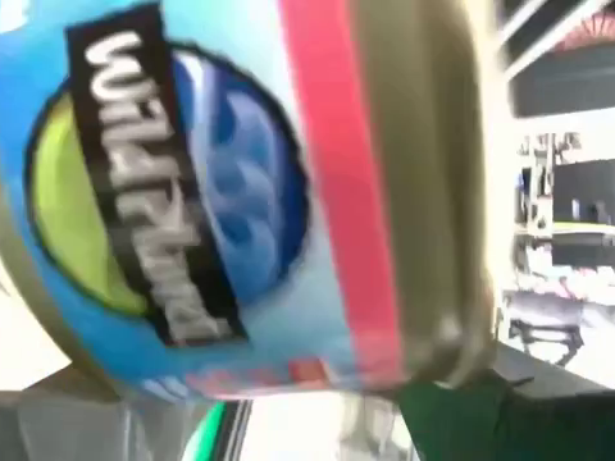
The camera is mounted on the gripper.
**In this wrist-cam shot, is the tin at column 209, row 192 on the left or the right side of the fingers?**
left

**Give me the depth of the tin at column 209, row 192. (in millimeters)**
roughly 55 mm

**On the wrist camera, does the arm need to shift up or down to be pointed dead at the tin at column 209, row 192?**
up

